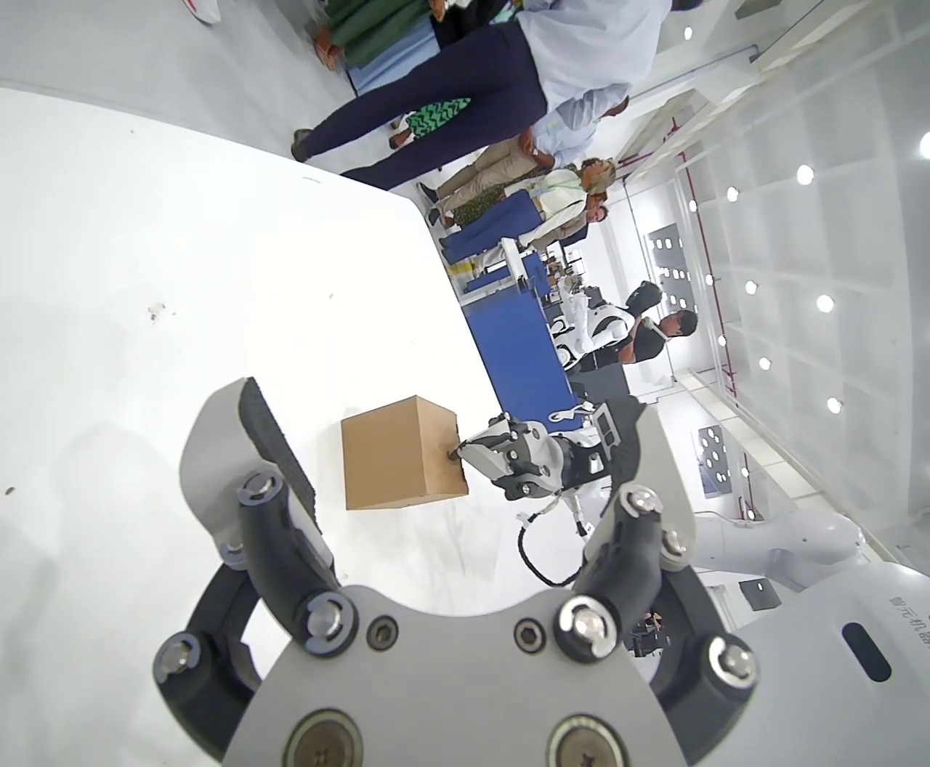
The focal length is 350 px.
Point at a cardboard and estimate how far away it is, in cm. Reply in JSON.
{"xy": [395, 448], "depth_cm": 28.3}
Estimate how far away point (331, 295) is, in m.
0.358
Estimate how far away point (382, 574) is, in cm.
30.6
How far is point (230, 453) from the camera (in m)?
0.079
